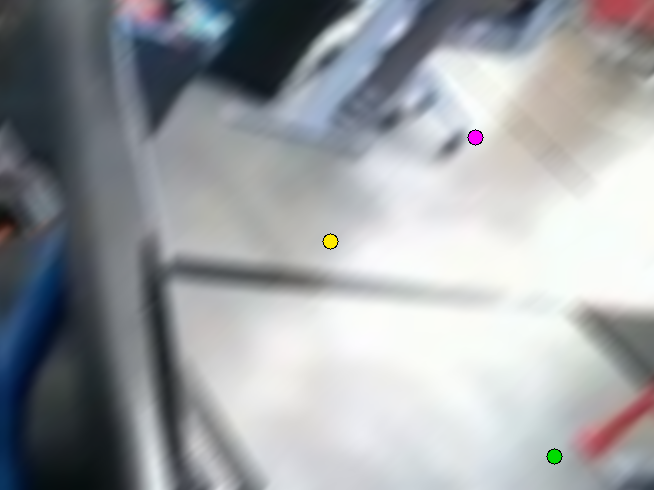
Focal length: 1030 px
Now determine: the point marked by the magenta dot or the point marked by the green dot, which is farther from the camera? point marked by the magenta dot
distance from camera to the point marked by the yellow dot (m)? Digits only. 2.94
